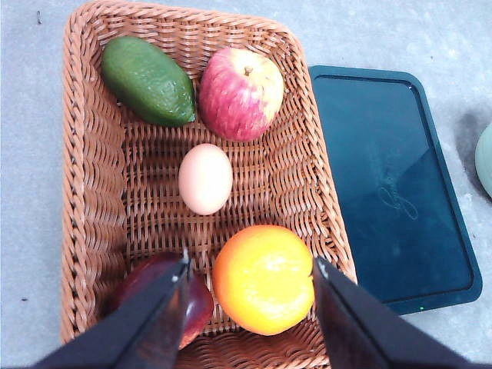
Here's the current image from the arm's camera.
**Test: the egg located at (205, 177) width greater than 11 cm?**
No.

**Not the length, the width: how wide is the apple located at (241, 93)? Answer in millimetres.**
~69 mm.

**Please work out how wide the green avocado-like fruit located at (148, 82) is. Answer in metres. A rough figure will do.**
~0.05 m.

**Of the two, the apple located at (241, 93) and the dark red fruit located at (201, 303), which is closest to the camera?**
The dark red fruit.

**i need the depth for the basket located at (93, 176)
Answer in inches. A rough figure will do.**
~10 in.

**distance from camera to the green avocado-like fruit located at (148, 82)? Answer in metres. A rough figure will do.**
~0.27 m.

